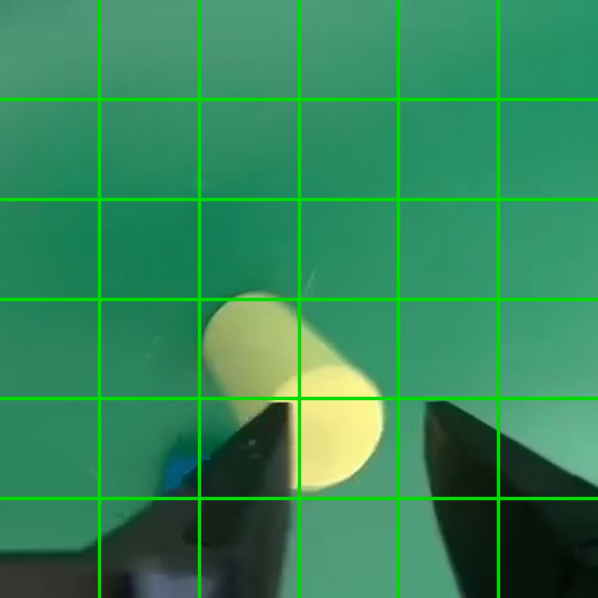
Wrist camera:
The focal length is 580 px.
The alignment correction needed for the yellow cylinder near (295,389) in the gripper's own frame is 11 millimetres left and 4 millimetres up.
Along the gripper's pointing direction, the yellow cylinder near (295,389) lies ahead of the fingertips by 10 millimetres.
